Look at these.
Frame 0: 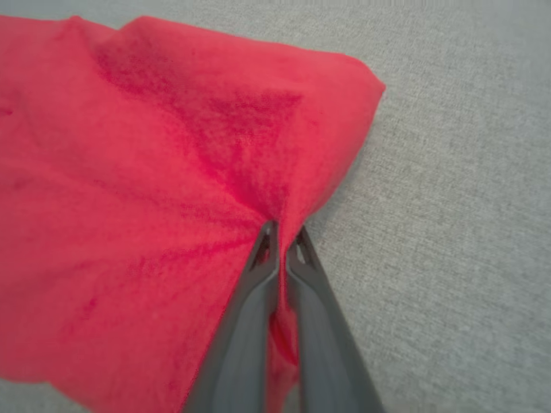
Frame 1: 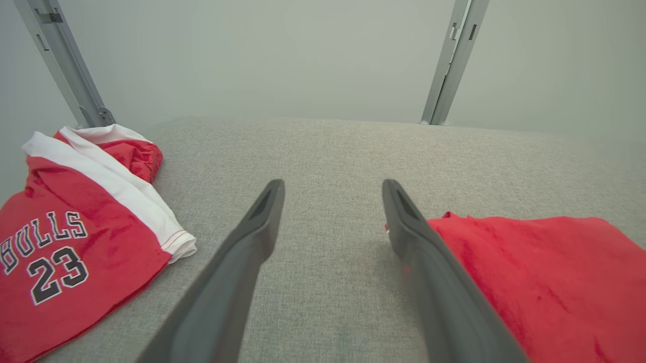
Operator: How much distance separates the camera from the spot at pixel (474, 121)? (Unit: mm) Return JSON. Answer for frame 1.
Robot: {"value_mm": 722}
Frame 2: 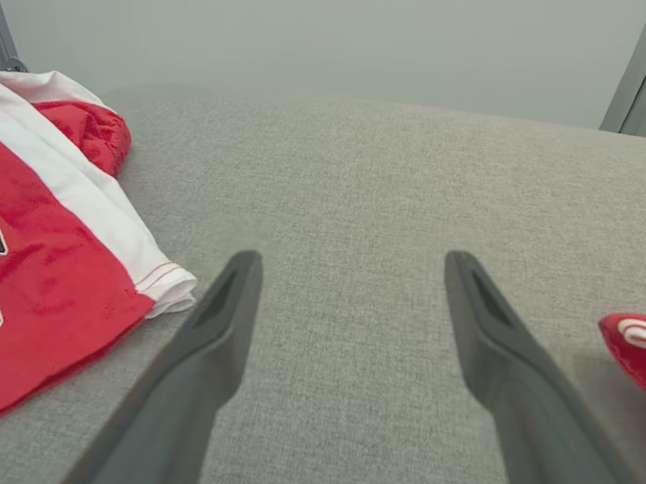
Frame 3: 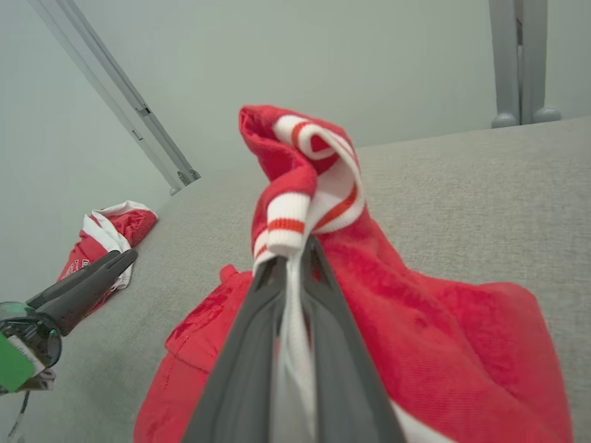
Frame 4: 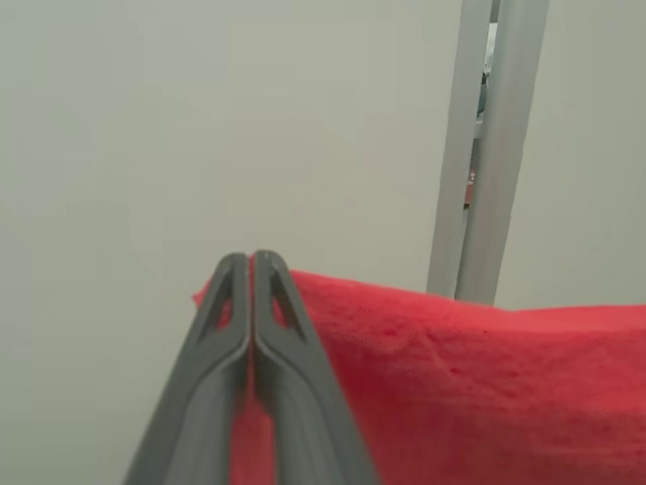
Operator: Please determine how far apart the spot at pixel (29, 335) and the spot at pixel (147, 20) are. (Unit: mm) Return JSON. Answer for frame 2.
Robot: {"value_mm": 649}
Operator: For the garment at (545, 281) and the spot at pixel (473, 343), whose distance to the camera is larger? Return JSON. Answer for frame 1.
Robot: {"value": "garment at (545, 281)"}
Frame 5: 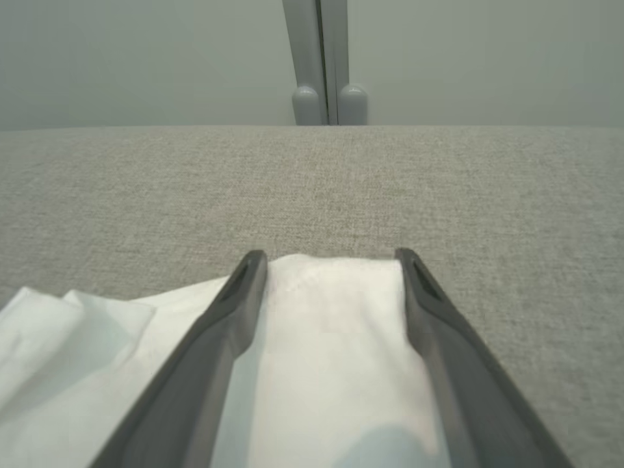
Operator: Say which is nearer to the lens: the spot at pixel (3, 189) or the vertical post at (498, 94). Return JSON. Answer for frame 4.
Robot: {"value": "spot at pixel (3, 189)"}
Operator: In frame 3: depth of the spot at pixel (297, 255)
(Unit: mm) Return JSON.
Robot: {"value_mm": 87}
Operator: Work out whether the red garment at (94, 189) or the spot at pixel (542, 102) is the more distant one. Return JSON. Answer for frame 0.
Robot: {"value": "spot at pixel (542, 102)"}
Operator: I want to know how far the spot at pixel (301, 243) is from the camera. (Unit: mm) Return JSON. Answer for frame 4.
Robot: {"value_mm": 484}
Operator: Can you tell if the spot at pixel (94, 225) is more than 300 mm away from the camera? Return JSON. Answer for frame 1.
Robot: {"value": false}
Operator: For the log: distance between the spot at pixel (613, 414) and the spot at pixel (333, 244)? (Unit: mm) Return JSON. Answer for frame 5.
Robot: {"value_mm": 101}
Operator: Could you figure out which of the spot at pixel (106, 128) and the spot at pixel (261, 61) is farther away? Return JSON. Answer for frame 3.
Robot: {"value": "spot at pixel (106, 128)"}
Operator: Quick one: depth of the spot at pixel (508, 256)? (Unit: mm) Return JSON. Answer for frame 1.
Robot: {"value_mm": 164}
